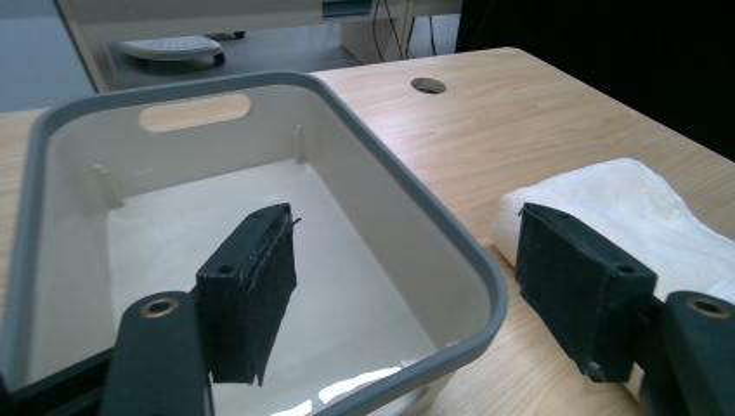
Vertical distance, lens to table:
0.228 m
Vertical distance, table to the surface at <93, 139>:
0.062 m
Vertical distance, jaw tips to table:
0.145 m
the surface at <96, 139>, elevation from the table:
0.061 m
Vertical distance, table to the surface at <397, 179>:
0.081 m
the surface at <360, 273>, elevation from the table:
0.000 m
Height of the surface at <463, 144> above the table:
0.000 m
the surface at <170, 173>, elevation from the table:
0.017 m
